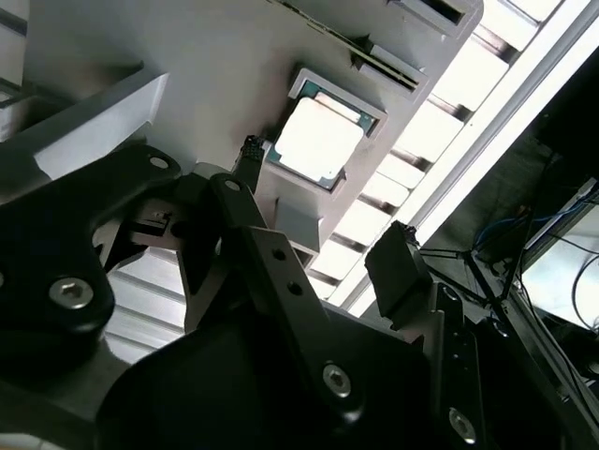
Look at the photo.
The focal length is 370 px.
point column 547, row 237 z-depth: 114.1 centimeters
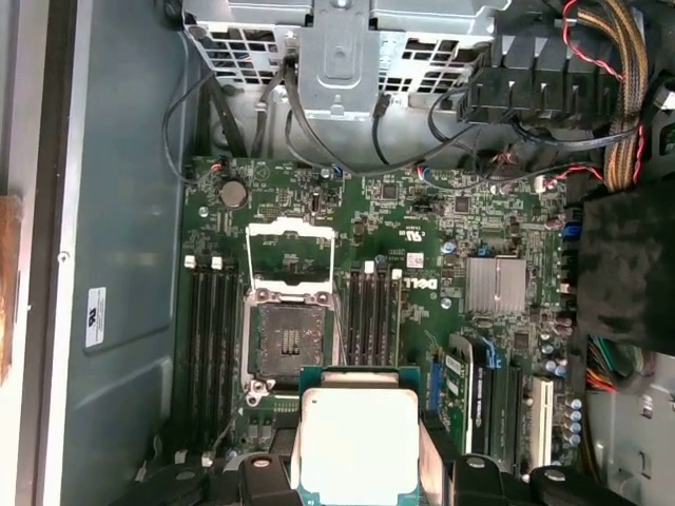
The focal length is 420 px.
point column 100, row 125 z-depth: 21.4 centimeters
